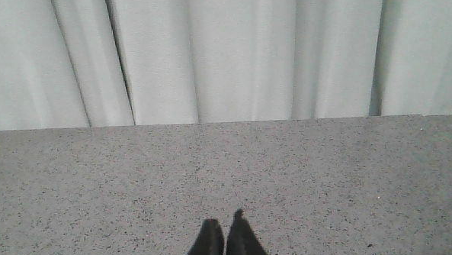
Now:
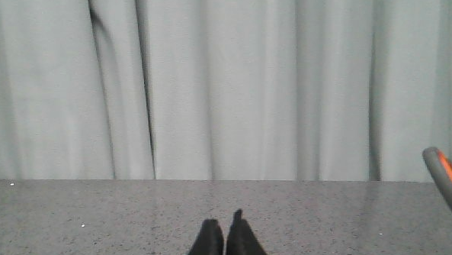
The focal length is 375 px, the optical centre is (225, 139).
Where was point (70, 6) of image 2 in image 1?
out of view
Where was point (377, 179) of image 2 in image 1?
[378, 113]
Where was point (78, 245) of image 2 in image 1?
[54, 230]
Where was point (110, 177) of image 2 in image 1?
[85, 124]
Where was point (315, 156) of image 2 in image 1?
[313, 92]
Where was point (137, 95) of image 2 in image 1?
[101, 33]
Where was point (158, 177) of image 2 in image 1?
[138, 122]
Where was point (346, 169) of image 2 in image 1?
[345, 105]
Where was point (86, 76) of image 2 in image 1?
[34, 11]
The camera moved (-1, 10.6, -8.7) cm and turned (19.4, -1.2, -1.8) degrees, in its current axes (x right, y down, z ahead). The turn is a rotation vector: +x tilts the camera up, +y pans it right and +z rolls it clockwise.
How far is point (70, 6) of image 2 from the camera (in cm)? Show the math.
In image 1: out of view, so can't triangulate
Depth by eye ≈ 60.0 cm
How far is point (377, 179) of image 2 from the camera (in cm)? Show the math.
In image 1: (378, 113)
Lens distortion: small
With the camera's turn undone = (378, 113) rotated by (-19.4, 1.2, 1.8) degrees = (392, 248)
Shift in y = 248 - 179 = 69 px
Pixels from centre = 248 - 139 = 109 px
Depth = (focal length × move down - pixels from centre × move ahead) / shift = (375 × 10.6 - 109 × (-8.7)) / 69 = (3975 - (-948.3)) / 69 = 4923.3 / 69 = 71.4 cm
